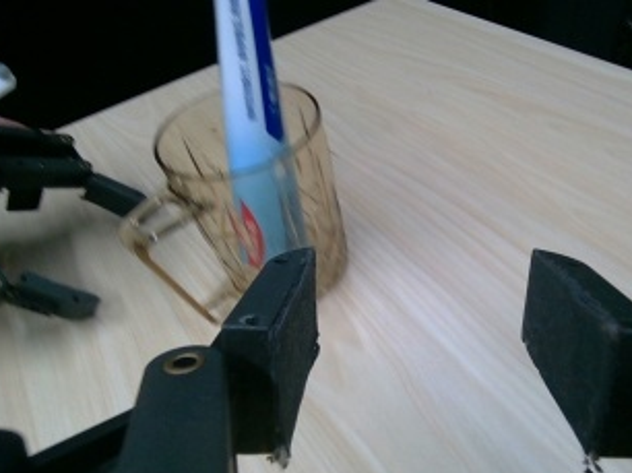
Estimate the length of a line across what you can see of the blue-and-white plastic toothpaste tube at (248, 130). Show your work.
Physical span ≈ 2.4 cm
Edges: (225, 135), (282, 125)
Apparent span = √((282 − 225)² + (135 − 125)²) = 58 px
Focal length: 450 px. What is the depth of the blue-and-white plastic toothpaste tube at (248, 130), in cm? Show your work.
Distance = focal length × physical span ÷ apparent span = 450 × 2.4 ÷ 58 = 18.6 cm
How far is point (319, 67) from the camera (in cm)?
45.3
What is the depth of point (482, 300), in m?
0.250
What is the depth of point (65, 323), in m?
0.269
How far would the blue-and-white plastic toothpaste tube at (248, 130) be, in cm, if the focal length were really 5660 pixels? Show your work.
Distance = focal length × physical span ÷ apparent span = 5660 × 2.4 ÷ 58 = 234.2 cm
